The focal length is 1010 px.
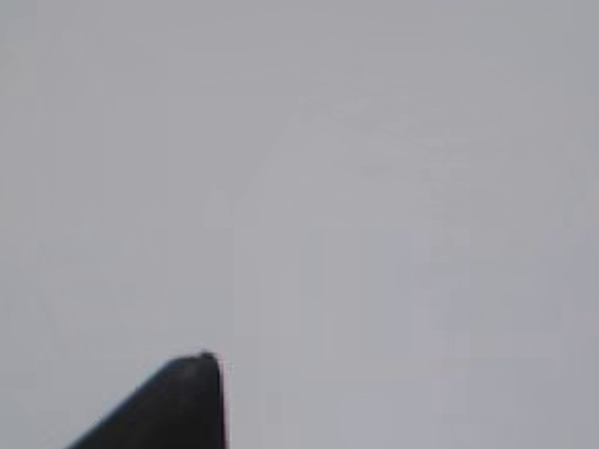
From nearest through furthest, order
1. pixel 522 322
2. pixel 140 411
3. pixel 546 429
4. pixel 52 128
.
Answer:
pixel 140 411 < pixel 546 429 < pixel 522 322 < pixel 52 128

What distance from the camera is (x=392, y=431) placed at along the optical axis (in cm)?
37.5

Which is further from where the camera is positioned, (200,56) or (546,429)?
(200,56)

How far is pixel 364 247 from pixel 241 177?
0.224 feet

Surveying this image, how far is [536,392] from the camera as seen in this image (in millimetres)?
378

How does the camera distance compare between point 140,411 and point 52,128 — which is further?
point 52,128

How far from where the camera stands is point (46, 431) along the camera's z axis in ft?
1.281

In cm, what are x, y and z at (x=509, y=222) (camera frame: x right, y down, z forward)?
(9.0, -0.1, 42.6)

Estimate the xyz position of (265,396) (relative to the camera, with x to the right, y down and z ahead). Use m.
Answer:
(-0.012, 0.064, 0.389)

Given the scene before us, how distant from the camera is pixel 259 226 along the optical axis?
1.437 feet

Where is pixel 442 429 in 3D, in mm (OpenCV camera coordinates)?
(52, 75, 373)

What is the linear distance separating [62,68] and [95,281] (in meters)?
0.131

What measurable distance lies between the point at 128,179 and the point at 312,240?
0.091 metres

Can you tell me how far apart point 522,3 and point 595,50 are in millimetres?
50

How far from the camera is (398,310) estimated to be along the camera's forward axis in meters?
0.406

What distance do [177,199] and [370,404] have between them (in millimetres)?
131

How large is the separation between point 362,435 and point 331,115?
162 mm

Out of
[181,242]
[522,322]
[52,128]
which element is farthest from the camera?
[52,128]

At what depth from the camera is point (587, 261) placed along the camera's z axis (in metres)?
0.410

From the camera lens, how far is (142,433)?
0.330 ft

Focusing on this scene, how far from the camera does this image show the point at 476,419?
37.4 centimetres

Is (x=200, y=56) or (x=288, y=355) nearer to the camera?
(x=288, y=355)

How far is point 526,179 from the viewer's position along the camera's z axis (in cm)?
44.0
